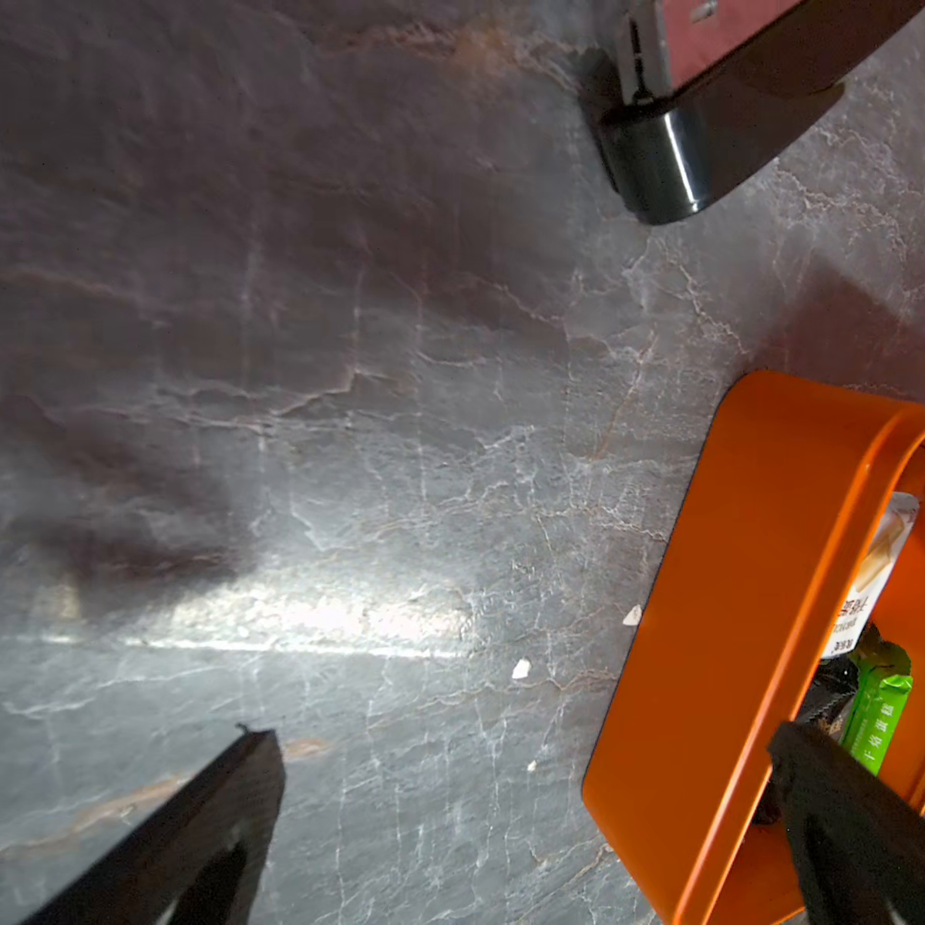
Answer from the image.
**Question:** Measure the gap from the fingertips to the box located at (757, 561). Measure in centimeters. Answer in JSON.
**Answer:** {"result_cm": 10.0}

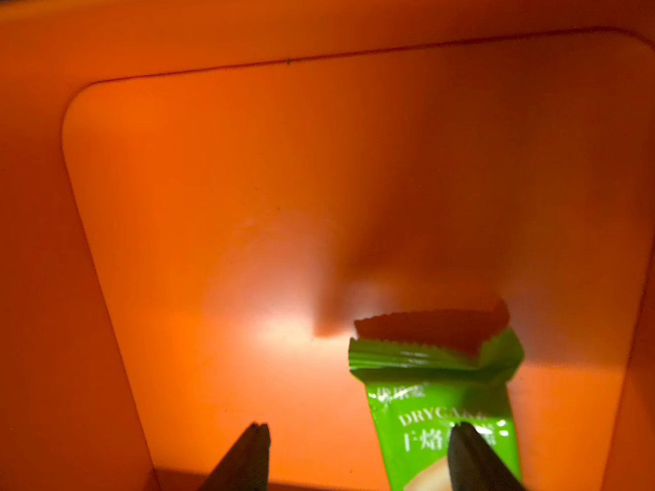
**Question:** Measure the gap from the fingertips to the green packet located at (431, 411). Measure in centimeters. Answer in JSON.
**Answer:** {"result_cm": 2.7}

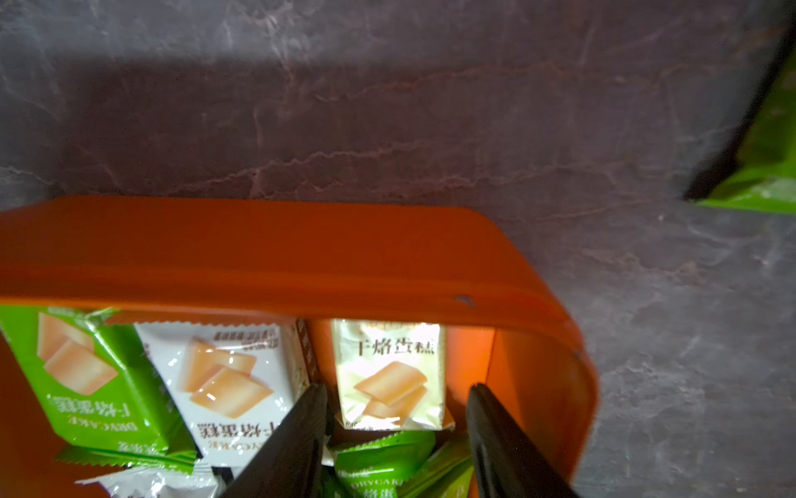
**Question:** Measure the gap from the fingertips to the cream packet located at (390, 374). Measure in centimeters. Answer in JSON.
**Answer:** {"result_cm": 1.5}

